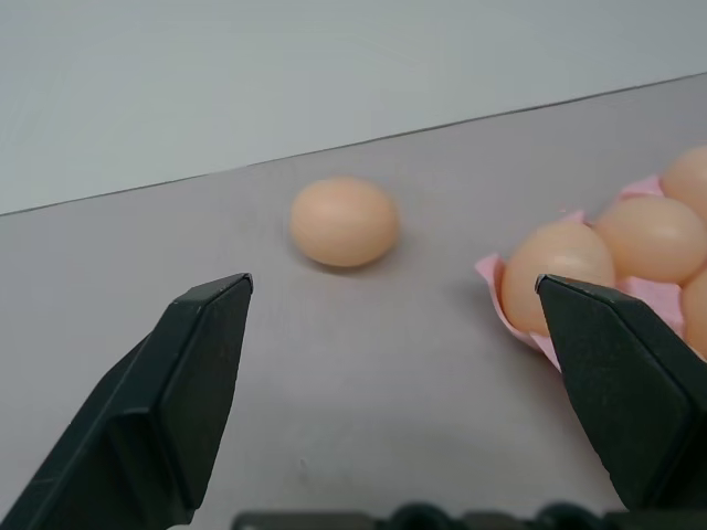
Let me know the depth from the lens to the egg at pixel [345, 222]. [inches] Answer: Somewhere near 7.5 in.
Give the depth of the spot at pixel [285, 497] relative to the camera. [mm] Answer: Around 141 mm.
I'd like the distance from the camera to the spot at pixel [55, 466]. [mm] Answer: That's 54 mm.
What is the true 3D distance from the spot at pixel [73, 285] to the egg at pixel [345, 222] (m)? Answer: I get 0.128 m.
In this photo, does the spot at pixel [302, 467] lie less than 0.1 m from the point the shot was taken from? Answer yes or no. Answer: no
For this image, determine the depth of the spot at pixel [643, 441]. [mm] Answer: Estimated at 67 mm.
